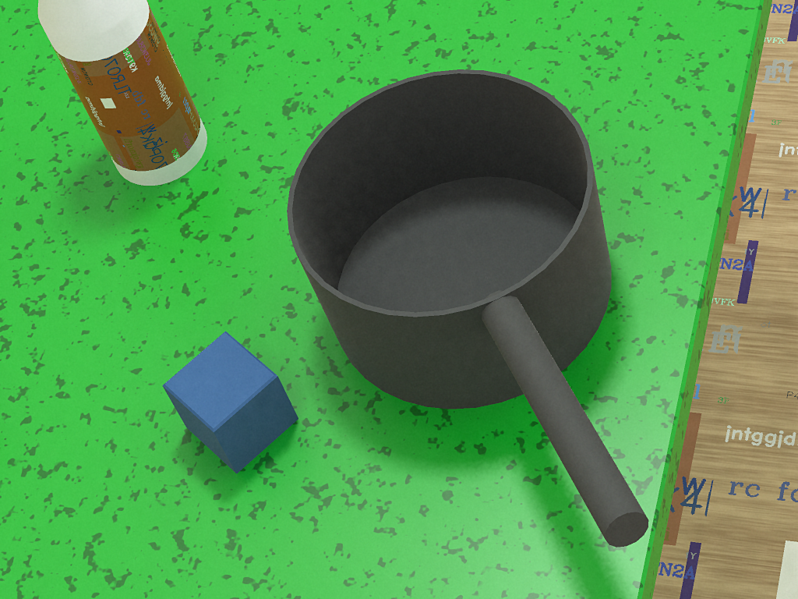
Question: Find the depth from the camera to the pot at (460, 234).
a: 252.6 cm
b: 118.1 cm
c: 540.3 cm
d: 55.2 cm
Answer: b: 118.1 cm

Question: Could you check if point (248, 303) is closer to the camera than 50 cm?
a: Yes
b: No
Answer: b: No

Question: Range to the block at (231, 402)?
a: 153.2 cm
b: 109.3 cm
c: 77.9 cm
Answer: b: 109.3 cm

